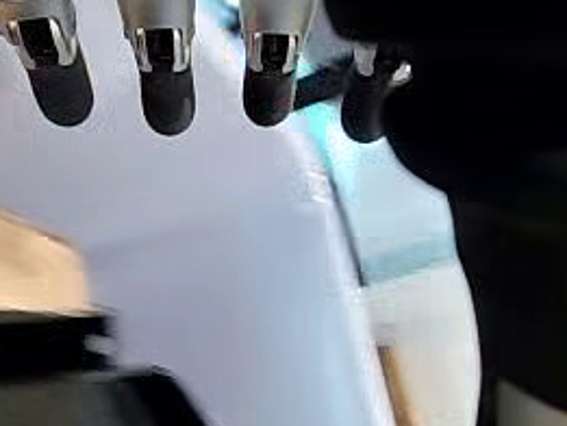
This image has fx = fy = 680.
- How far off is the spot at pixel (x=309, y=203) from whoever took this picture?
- About 346 mm from the camera.
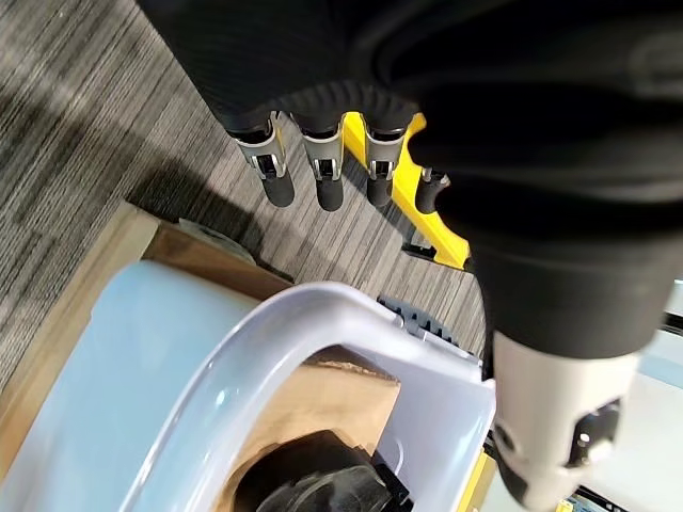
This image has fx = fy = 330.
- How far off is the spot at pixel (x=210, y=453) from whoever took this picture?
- About 124 mm from the camera.
